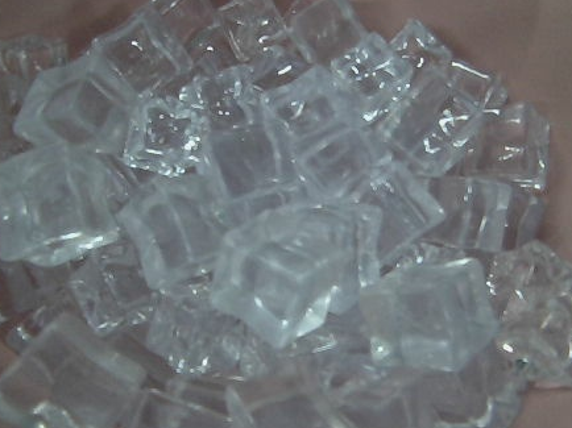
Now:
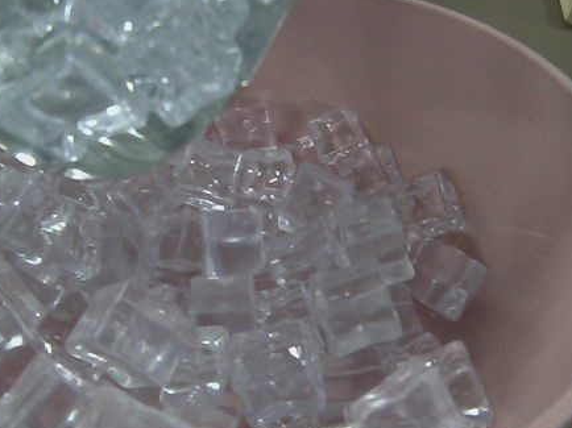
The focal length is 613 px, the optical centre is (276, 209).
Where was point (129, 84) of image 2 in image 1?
moved
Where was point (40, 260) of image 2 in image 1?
moved
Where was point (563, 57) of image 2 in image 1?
out of view
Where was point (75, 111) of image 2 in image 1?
moved
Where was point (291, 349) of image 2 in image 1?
moved
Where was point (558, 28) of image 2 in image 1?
out of view
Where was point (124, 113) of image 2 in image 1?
moved
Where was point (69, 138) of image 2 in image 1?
moved
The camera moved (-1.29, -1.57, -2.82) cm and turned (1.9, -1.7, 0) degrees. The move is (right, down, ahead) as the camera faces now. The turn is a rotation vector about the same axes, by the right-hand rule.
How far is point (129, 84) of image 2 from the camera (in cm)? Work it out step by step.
Match in image 1: it moved, so can't triangulate
Depth ≈ 14.5 cm
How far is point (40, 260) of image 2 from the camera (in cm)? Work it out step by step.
Match in image 1: it moved, so can't triangulate
Depth ≈ 17.8 cm
